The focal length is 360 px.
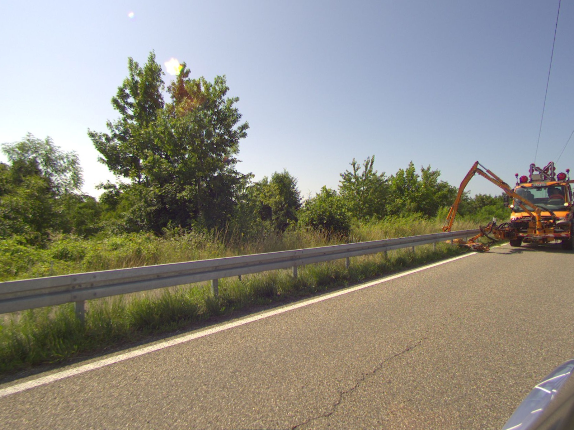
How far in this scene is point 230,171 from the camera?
17597 mm

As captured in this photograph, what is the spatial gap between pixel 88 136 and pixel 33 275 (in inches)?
632

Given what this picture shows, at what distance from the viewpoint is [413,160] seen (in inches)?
1394

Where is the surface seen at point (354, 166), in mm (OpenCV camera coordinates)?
(4823, -3419, 26149)

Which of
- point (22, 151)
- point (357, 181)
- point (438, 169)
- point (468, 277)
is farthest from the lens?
point (438, 169)

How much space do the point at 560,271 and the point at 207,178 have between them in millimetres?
13908

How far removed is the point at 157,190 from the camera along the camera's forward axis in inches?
628

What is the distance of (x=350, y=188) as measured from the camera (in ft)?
78.1

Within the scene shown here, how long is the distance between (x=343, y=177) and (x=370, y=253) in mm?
16998

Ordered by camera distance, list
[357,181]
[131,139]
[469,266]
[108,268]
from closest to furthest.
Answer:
[108,268]
[469,266]
[131,139]
[357,181]

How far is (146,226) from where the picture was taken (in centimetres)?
1661

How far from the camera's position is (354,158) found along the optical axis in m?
26.3

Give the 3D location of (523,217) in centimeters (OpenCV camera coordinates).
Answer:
(1008, 8, 1604)

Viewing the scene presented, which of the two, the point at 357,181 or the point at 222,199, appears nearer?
the point at 222,199

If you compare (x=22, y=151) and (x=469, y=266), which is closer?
(x=469, y=266)

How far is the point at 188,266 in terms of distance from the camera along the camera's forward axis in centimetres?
890

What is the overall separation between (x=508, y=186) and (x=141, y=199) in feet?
53.6

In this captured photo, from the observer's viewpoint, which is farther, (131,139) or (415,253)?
(131,139)

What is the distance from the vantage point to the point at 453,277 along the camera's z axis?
851 centimetres

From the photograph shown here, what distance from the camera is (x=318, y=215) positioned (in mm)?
15146

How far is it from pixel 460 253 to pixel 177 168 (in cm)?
1093

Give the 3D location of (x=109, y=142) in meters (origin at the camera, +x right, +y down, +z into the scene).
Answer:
(-10.49, -4.16, 20.31)

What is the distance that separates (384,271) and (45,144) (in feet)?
46.9
